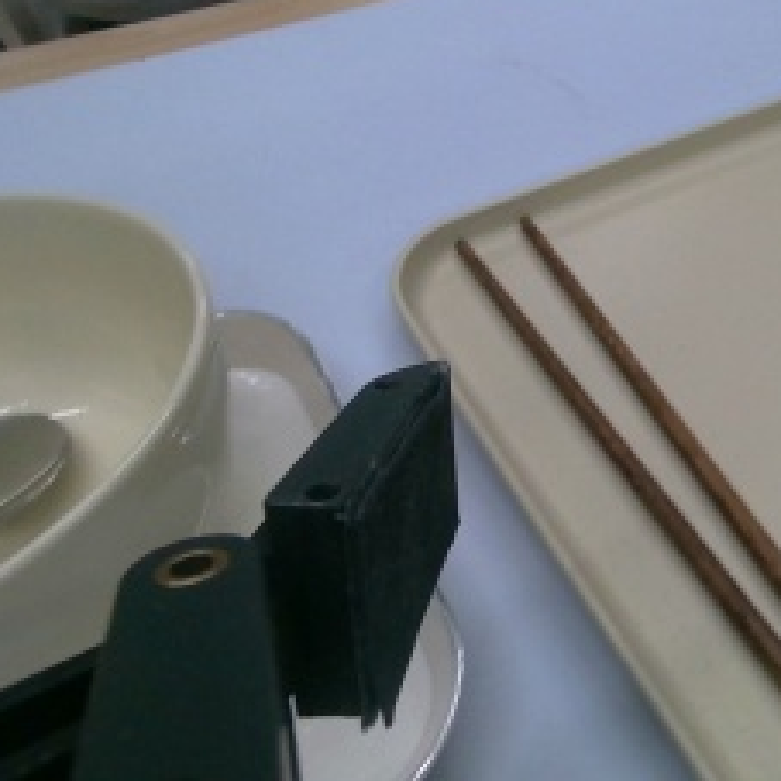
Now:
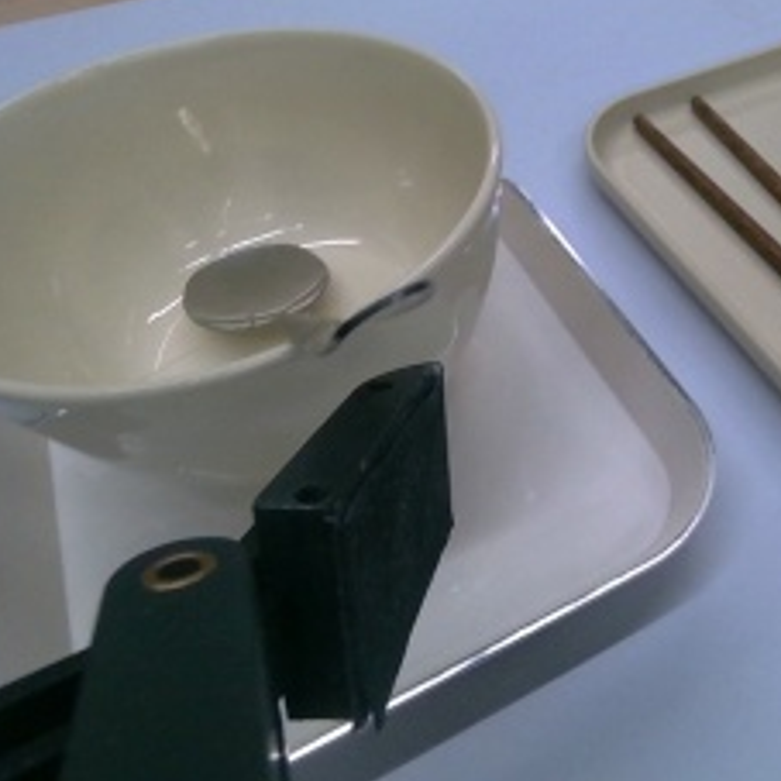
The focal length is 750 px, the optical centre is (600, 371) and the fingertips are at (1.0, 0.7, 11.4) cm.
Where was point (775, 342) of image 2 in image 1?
[570, 509]
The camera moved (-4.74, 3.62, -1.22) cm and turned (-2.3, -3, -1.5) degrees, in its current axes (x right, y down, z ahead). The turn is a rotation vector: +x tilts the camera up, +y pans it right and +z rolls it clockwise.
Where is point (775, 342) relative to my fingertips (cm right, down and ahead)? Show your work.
In image 1: (570, 509)
Lens distortion: small
Corrected for the turn = (570, 509) rotated by (2.3, 3, 1.5) degrees = (606, 478)
Parallax in x = 606 − 775 = -169 px
Pixels from centre = 606 − 600 = 6 px
Depth = (focal length × move right − pixels from centre × move ahead) / parallax = (750 × (-4.74) − 6 × (-1.22)) / (-169) = (-3555 − (-7.32)) / (-169) = -3547.68 / (-169) = 21.0 cm
Right of the camera = (x − centre x) × depth / focal length = (775 − 600) × 21.0 / 750 = 4.9 cm
Down from the camera = (y − centre y) × depth / focal length = (342 − 371) × 21.0 / 750 = -0.8 cm
From the fingertips = (right, down, depth) − fingertips = (4.9, -0.8, 21.0) − (1.0, 0.7, 11.4) = (3.9, -1.5, 9.6) cm
Between the fingers? no
